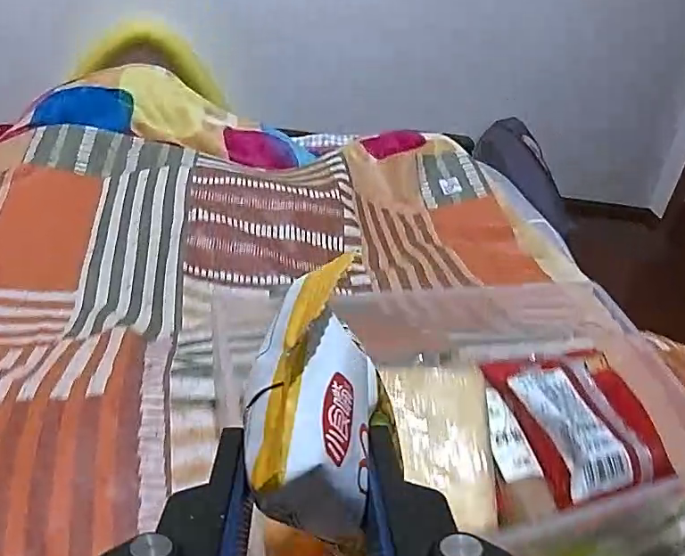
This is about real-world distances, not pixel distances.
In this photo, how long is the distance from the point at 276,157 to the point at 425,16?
1002 mm

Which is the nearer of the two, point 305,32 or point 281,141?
point 281,141

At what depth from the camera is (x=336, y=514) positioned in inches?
3.87

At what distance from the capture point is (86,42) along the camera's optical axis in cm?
128.3

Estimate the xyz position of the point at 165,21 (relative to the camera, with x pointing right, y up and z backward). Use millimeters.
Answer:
(-468, 702, -1320)

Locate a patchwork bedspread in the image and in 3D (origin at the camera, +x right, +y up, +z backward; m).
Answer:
(24, 354), at (-0.247, -0.057, -0.374)

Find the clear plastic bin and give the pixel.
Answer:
[664, 407]

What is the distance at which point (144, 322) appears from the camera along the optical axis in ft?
1.48

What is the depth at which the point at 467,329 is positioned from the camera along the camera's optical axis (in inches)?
12.83

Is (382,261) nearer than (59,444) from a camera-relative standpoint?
No

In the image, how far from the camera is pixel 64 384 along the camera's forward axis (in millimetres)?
310

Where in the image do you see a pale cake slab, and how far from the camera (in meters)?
[437,434], 0.212 meters

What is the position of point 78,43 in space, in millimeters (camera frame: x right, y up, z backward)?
(-707, 653, -1278)

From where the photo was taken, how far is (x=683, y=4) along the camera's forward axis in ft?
5.30

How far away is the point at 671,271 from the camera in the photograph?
195.8 centimetres

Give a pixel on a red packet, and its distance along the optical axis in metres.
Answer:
[566,425], 0.265 metres

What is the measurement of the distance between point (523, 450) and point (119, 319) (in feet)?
1.15

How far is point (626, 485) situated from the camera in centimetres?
24.2

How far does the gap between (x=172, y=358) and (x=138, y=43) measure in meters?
1.28

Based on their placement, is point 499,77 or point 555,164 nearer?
point 499,77

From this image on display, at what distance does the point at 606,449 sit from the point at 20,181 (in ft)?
2.01
